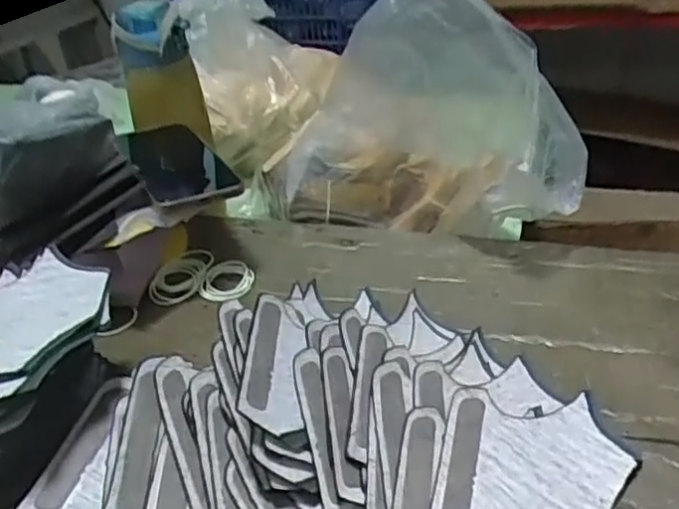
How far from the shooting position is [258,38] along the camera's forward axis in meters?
0.992

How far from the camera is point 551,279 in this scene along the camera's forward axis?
1.752 ft

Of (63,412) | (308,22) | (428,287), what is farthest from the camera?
(308,22)

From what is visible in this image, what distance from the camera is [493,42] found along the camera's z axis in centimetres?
57.2

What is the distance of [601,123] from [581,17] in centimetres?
40.8

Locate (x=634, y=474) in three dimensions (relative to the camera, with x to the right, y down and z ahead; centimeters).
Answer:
(16.7, 12.5, 37.5)

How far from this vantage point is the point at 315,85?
3.139 ft

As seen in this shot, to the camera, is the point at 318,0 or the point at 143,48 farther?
the point at 318,0

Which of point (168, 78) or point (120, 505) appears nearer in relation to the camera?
point (120, 505)

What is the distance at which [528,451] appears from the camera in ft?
1.263

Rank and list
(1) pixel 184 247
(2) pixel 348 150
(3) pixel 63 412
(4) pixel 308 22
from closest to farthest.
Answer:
(3) pixel 63 412, (1) pixel 184 247, (2) pixel 348 150, (4) pixel 308 22

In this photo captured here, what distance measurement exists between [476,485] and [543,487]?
4.0 cm

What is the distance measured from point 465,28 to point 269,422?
36.7 centimetres

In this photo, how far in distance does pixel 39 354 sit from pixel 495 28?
0.426 metres

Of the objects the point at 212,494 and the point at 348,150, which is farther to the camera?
the point at 348,150

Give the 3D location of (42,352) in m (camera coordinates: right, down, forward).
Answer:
(-0.169, 0.056, 0.374)

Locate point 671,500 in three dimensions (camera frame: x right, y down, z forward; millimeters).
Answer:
(183, 135, 365)

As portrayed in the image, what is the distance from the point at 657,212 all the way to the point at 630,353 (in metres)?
1.468

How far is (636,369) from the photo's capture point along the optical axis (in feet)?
1.467

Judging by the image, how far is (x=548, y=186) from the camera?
529mm

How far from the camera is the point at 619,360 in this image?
454 millimetres

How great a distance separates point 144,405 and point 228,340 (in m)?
0.062

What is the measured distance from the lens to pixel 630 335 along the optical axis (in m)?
0.472
